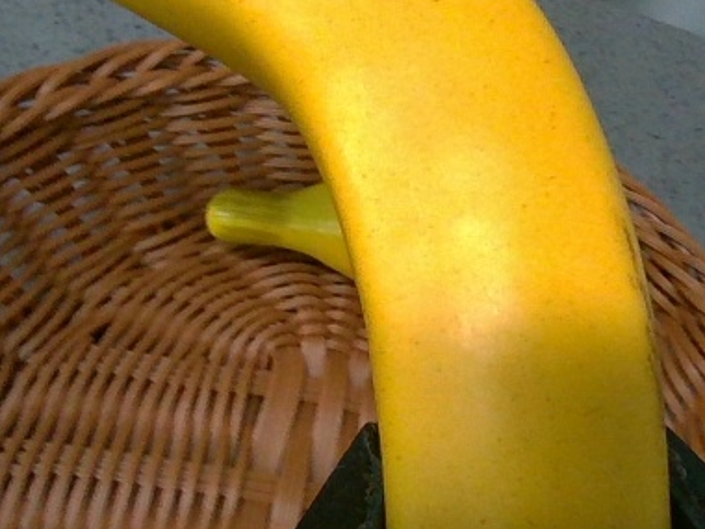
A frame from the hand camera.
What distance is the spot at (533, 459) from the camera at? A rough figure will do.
Looks like 7 centimeters.

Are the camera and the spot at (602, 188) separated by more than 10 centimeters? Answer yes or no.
No

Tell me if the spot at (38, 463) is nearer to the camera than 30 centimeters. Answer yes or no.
Yes

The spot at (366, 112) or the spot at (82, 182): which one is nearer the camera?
The spot at (366, 112), I think.

